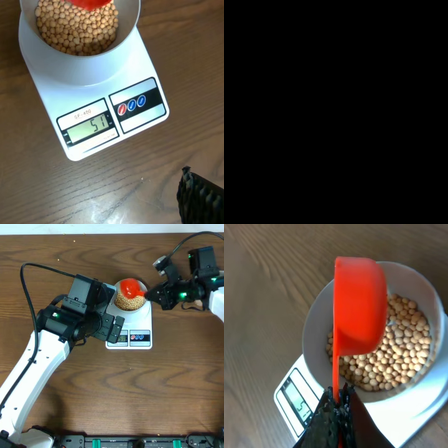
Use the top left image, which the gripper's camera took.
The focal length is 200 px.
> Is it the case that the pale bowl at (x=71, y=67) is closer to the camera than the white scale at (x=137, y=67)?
Yes.
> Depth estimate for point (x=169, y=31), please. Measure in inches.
12.3 in.
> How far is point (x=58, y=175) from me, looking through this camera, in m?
0.261 m.
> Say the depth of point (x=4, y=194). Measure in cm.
24.2 cm.
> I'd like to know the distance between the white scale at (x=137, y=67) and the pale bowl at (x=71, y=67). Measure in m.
0.097 m.
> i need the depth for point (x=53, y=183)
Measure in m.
0.259 m.
